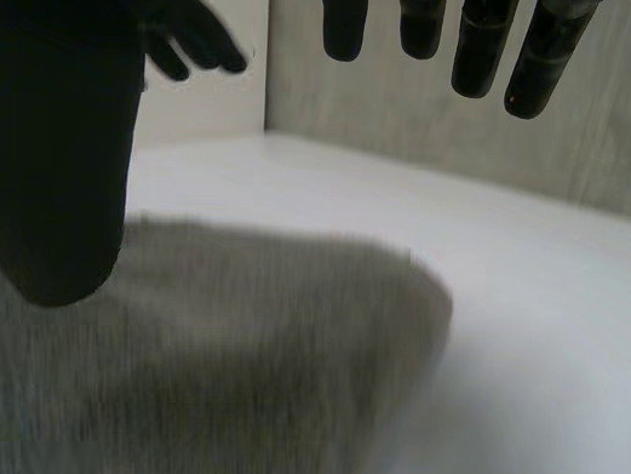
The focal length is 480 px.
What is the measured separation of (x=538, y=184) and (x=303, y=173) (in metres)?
0.323

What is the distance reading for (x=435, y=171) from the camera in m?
0.717

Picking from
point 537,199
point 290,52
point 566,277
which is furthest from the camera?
point 290,52

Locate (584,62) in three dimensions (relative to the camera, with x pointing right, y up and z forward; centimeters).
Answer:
(32.3, 21.0, 55.6)

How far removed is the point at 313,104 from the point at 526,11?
38.1 centimetres

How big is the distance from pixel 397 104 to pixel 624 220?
1.156 ft

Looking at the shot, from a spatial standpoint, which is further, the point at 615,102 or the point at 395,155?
the point at 395,155

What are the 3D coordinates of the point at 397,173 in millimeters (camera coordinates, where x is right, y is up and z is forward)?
(123, 94, 707)

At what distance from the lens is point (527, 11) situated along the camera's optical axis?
579 mm

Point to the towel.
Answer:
[187,350]

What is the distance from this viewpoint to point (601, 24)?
1.757 feet

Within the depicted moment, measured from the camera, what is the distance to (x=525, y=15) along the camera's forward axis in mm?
583

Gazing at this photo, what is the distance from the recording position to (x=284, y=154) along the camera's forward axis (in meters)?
0.778

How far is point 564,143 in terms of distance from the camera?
1.946 feet

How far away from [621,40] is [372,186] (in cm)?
33.7

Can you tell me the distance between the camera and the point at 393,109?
0.743 meters

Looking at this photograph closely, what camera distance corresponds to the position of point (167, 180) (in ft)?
2.075

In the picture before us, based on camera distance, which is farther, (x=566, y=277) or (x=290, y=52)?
(x=290, y=52)
